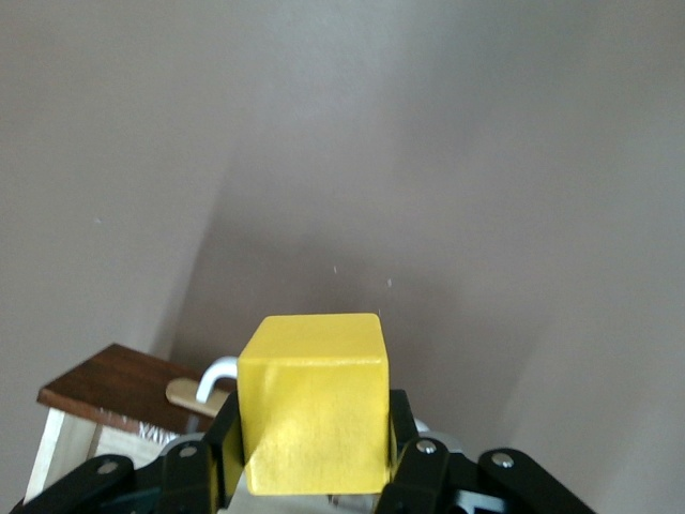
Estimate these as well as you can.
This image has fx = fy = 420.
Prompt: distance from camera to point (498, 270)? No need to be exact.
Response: 41 cm.

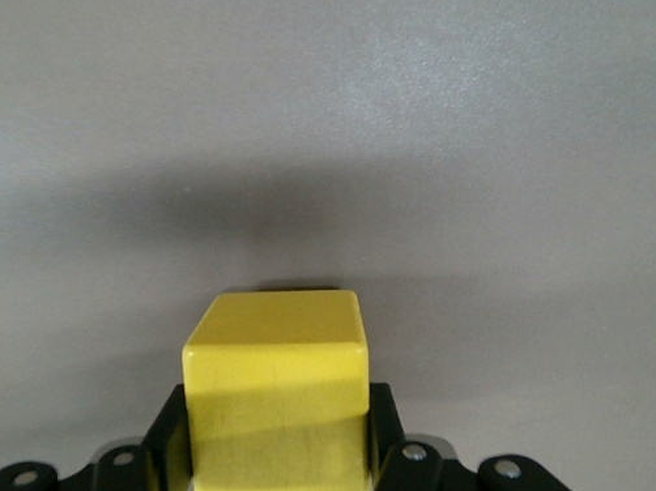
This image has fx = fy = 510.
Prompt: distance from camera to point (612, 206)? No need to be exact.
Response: 18 cm.

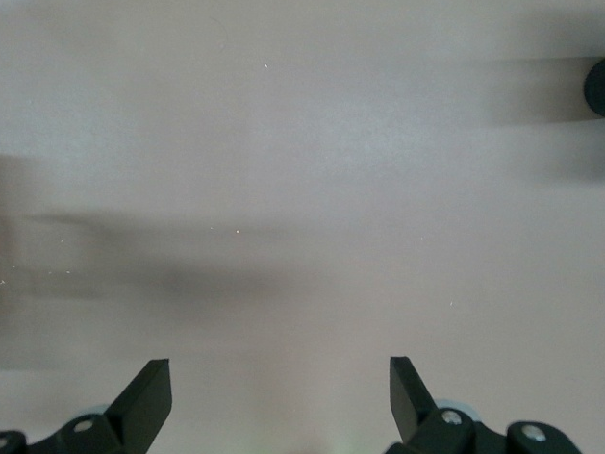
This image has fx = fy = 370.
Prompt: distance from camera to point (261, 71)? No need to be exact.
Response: 60 cm.

